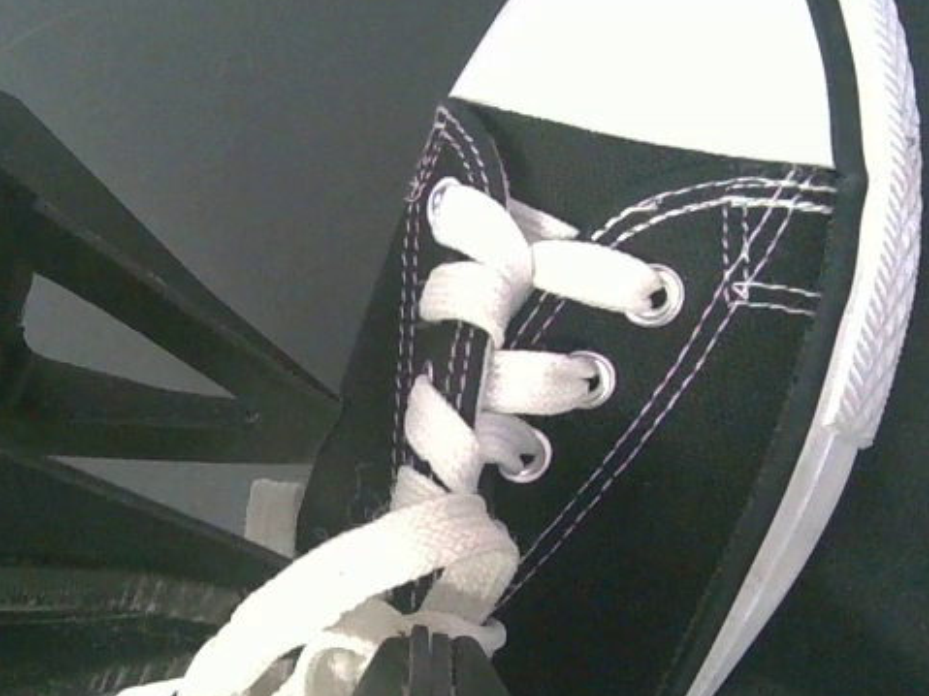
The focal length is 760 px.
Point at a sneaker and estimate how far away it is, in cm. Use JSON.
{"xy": [691, 113], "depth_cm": 11.5}
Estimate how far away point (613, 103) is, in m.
0.121
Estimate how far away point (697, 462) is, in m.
0.113
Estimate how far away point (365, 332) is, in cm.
14.9
